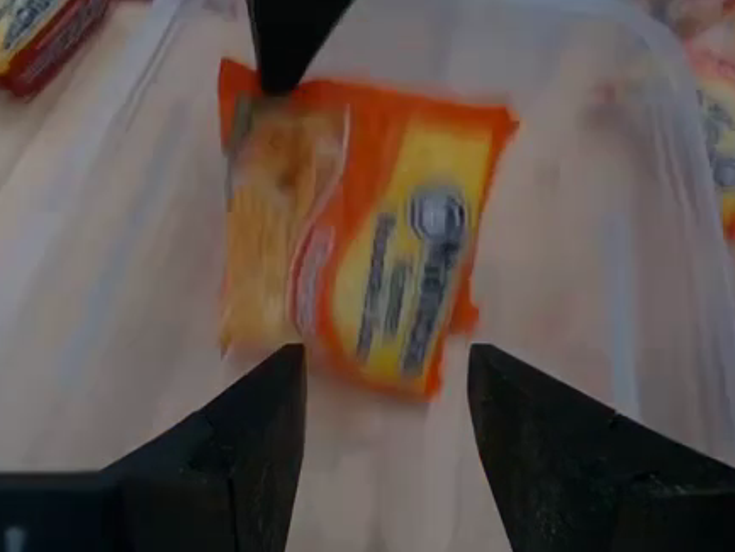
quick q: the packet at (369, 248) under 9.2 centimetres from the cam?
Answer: No
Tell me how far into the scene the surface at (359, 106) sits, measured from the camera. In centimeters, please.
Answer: 21 centimetres
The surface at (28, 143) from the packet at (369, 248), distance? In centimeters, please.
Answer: 28 centimetres
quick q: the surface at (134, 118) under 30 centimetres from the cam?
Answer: No
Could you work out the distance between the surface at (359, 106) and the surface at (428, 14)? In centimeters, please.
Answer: 28 centimetres
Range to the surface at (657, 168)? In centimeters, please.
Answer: 37 centimetres
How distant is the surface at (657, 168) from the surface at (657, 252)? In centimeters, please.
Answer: 7 centimetres
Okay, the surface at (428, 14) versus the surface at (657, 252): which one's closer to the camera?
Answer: The surface at (657, 252)
